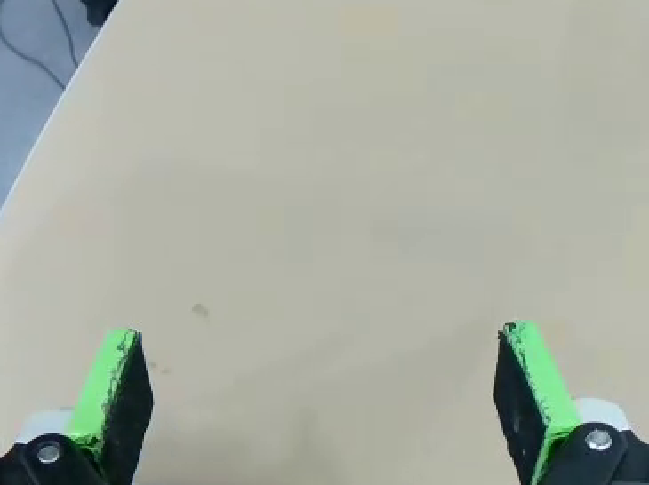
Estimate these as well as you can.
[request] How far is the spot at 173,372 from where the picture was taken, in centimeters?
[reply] 48.2 centimeters.
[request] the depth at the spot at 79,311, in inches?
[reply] 19.2 inches.
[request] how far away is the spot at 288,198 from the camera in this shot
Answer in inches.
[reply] 19.8 inches.
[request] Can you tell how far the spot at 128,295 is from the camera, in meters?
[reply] 0.491 meters.
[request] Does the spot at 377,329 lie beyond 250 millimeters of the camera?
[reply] Yes.
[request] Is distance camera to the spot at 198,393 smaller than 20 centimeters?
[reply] No.
